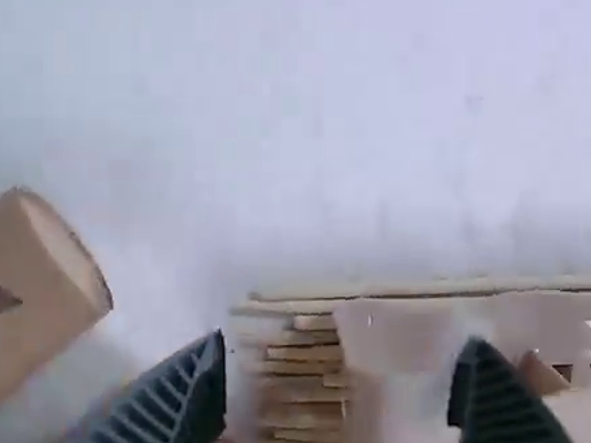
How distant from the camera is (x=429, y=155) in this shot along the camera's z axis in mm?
237

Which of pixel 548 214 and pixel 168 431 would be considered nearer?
pixel 168 431

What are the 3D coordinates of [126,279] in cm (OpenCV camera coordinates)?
(-6.6, 2.3, 23.3)

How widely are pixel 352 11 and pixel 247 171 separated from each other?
0.071 m

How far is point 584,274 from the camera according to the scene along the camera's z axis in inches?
9.52

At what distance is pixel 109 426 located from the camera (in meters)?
0.096

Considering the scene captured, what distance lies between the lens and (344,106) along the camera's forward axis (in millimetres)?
235

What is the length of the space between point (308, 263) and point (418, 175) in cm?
5.4

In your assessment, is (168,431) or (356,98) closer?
(168,431)

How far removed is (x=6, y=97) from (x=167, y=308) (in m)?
0.102

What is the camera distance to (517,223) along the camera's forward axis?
240 millimetres

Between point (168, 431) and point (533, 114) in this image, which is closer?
point (168, 431)

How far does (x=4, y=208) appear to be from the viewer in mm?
176

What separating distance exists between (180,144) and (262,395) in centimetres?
10.3

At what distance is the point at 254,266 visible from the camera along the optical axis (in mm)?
235

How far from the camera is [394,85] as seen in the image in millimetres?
235

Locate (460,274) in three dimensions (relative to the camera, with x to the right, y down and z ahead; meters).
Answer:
(0.064, 0.021, 0.239)

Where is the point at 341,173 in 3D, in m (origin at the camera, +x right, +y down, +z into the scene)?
(0.018, -0.018, 0.235)

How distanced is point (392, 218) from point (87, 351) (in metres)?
0.130

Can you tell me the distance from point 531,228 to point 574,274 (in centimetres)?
2.5

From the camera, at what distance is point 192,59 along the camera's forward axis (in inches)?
9.15
